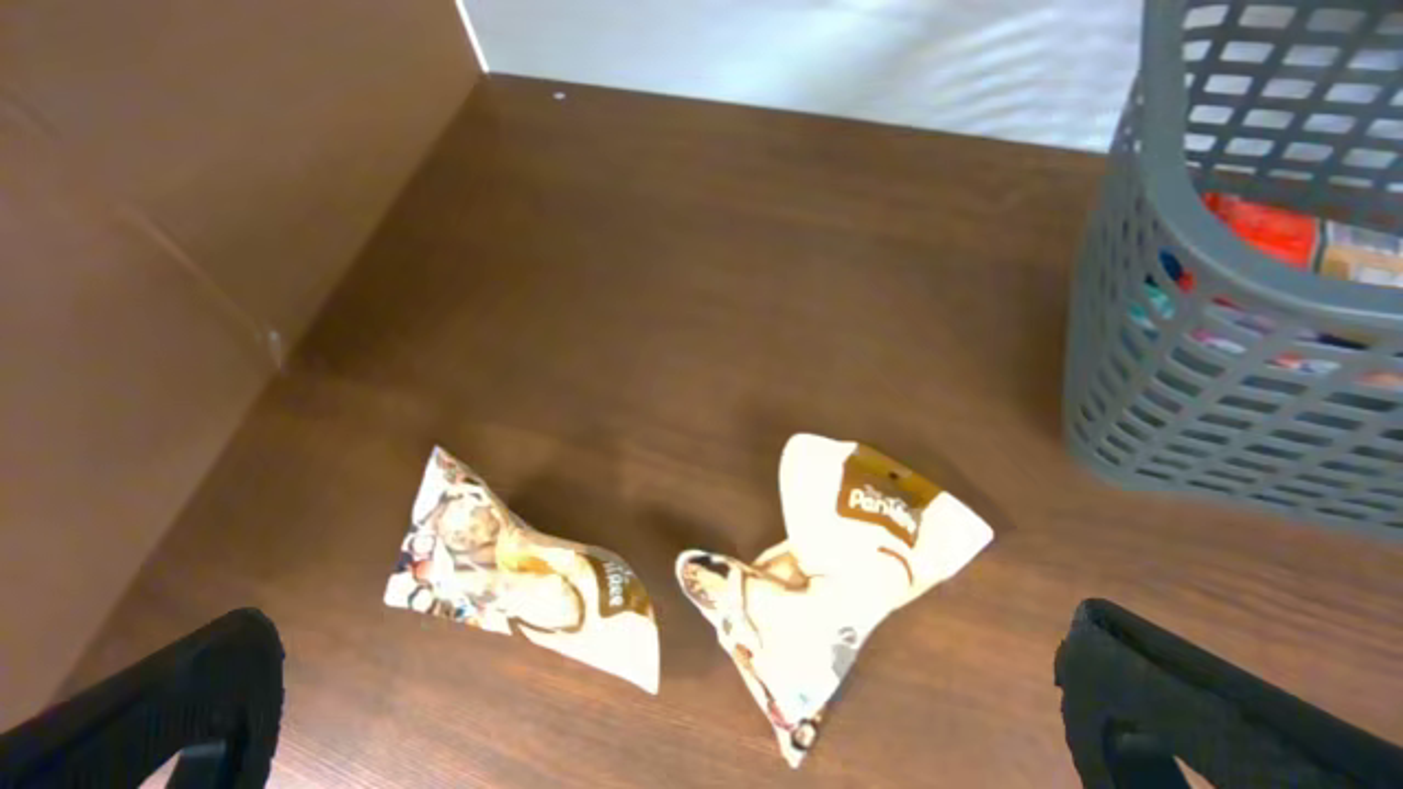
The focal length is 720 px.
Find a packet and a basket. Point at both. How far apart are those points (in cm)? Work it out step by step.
Packet: pixel (494, 577), depth ≈ 48.4 cm
Basket: pixel (1235, 384), depth ≈ 34.4 cm
Offset in the image plane ≈ 42.2 cm
Depth offset = 48.4 − 34.4 = 14.0 cm
Total distance = √(offset in the image plane² + depth offset²) = √(42.2² + 14.0²) = 44.5 cm
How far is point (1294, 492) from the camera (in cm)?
43.3
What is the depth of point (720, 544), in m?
0.528
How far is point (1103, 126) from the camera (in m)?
0.653
